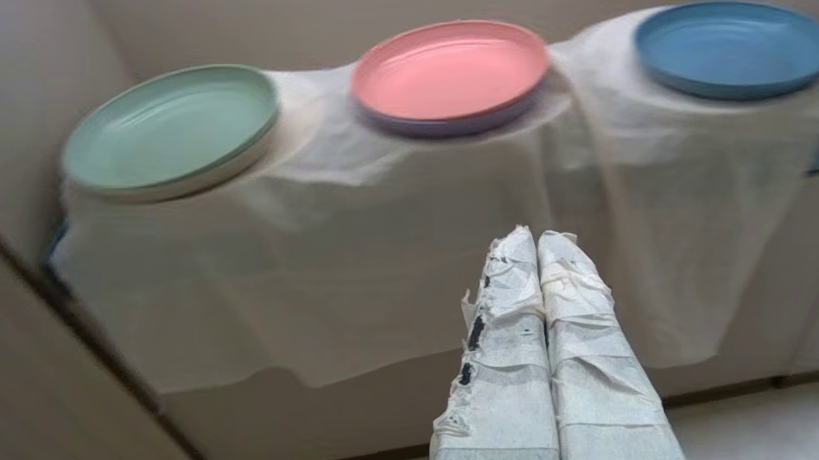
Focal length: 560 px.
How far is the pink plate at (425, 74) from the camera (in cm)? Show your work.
Real span ~ 20.1 cm
Endpoints: (352, 86), (548, 55)
Span in pixels = sqrt((548 - 352)**2 + (86 - 55)**2) = 198 px
Depth = focal length * real span / span in pixels = 560 * 20.1 / 198 = 56.8 cm
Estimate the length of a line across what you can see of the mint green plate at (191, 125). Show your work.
Real span ~ 18.8 cm
Endpoints: (66, 145), (277, 112)
Span in pixels = sqrt((277 - 66)**2 + (145 - 112)**2) = 214 px
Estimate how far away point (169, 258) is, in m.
0.490
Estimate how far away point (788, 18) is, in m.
0.602
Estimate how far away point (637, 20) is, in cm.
65.6
